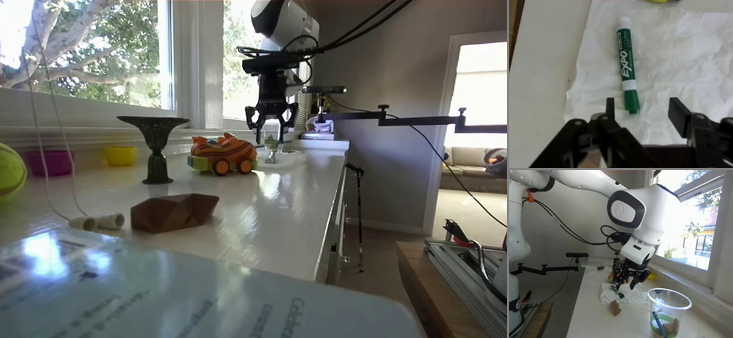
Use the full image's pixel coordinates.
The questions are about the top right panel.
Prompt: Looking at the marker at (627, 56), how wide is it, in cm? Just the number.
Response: 1.6

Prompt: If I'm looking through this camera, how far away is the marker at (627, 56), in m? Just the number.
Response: 0.198

